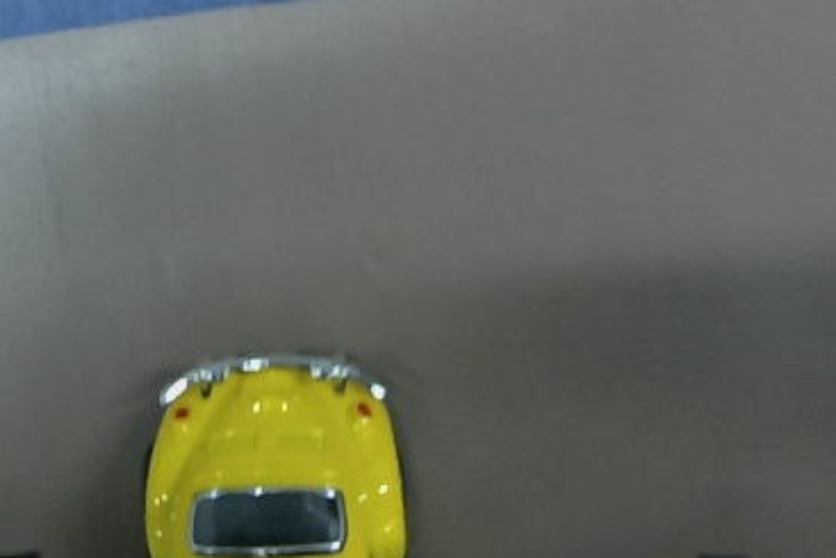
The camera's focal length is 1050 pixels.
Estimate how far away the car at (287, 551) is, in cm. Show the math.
Physical size ~ 4.6 cm
Opposite edges: (149, 551), (404, 551)
Size in pixels = 404 - 149 = 255 px
Depth = focal length * physical size / size in pixels = 1050 * 4.6 / 255 = 18.9 cm
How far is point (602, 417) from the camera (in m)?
0.21
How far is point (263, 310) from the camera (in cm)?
21.9
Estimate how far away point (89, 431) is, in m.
0.22
